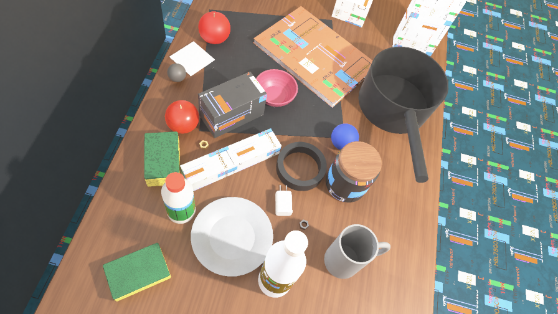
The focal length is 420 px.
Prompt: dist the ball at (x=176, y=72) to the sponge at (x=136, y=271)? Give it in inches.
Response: 16.3 inches.

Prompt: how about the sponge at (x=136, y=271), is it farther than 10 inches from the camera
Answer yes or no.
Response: Yes.

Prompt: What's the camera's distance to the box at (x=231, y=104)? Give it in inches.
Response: 31.9 inches.

